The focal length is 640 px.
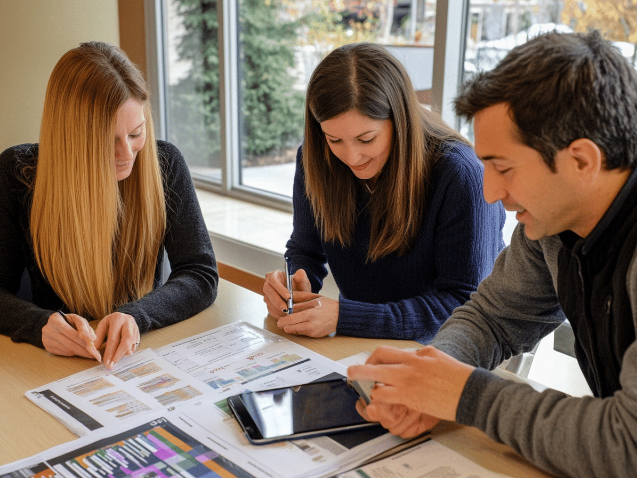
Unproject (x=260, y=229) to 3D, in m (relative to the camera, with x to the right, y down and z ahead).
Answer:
(-0.27, -0.05, 2.98)

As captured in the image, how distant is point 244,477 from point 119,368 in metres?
0.42

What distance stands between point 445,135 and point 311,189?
1.17 feet

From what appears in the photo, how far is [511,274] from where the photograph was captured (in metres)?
1.15

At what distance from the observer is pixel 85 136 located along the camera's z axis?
1.39 metres

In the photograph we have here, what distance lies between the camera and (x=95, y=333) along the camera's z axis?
123 cm

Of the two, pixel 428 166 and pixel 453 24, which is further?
pixel 453 24

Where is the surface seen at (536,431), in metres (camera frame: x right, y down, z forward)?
(0.27, 0.23, 0.79)

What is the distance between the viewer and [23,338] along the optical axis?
1.24 meters

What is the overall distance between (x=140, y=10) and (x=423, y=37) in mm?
1687

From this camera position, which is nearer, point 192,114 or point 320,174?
point 320,174

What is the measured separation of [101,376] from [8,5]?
7.79ft

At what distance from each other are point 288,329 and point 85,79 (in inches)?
27.5

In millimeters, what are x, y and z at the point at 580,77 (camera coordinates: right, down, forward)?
(333, -204, 824)

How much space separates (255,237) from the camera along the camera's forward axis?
9.44ft

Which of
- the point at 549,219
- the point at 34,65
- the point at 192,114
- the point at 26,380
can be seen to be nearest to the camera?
the point at 549,219

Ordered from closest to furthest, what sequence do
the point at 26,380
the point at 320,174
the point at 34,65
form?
the point at 26,380 → the point at 320,174 → the point at 34,65

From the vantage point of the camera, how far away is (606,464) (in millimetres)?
754

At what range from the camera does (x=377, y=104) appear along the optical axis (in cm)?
139

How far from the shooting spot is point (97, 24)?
320 cm

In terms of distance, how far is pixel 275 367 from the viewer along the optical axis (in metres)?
1.12

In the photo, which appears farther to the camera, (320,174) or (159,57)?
(159,57)

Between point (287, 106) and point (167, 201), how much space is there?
1.56 meters
